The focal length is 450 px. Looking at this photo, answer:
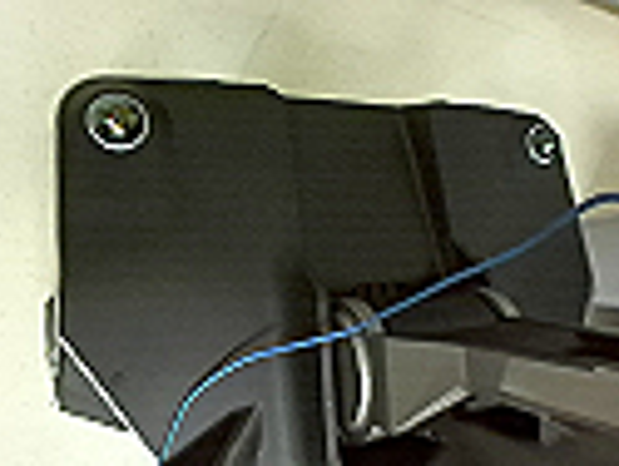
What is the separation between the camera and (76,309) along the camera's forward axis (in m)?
0.393

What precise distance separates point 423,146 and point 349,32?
16.28 inches

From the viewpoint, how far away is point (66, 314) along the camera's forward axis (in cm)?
38.9

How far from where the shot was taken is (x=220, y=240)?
437mm

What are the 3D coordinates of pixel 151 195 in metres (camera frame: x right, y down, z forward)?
(-0.149, -0.035, 0.428)

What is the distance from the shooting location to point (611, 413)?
219 millimetres

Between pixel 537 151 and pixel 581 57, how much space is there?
69.2cm

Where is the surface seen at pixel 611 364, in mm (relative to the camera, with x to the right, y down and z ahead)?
(164, 71, 239)

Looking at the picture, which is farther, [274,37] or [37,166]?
[274,37]

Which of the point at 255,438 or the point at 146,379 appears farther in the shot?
the point at 146,379

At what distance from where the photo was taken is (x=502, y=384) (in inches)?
10.88

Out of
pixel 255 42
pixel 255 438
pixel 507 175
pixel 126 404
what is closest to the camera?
pixel 255 438

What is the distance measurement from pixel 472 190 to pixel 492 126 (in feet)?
0.343

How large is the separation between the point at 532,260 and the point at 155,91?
1.611 ft

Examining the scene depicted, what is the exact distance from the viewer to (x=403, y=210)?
559 millimetres

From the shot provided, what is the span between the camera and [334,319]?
40.2 cm

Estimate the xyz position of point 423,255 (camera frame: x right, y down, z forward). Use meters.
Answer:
(0.140, 0.027, 0.548)

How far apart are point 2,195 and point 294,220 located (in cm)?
45.4

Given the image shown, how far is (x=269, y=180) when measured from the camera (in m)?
0.463

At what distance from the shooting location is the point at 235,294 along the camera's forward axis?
42.7cm

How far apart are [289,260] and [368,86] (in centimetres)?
54.6

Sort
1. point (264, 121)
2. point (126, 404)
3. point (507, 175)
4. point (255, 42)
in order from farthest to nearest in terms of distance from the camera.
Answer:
point (255, 42), point (507, 175), point (264, 121), point (126, 404)

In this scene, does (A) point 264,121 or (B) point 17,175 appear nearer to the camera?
(A) point 264,121
